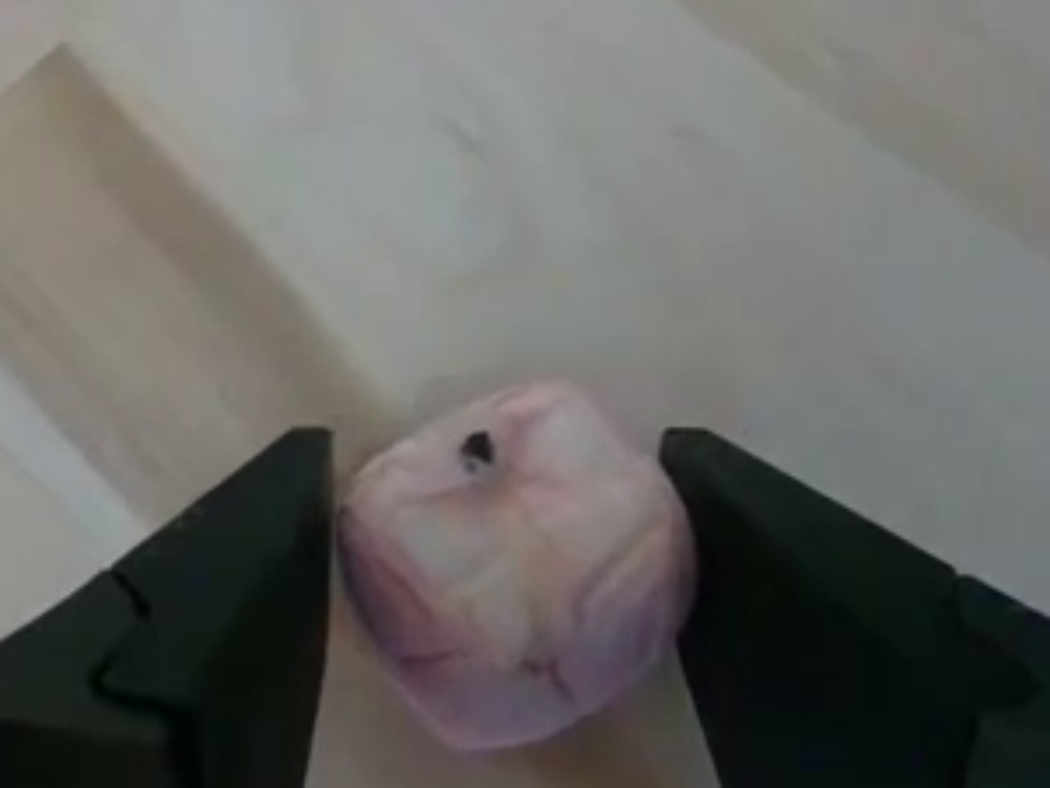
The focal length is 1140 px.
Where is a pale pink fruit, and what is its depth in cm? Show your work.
Pixel: (512, 569)
Opposite edges: (376, 645), (670, 476)
Span in pixels = √((670 − 376)² + (645 − 476)²) = 339 px
Physical span ≈ 2.8 cm
Depth = focal length × physical span ÷ span in pixels = 1140 × 2.8 ÷ 339 = 9.4 cm
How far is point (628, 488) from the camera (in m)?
0.094
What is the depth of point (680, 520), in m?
0.096
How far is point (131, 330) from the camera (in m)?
0.124
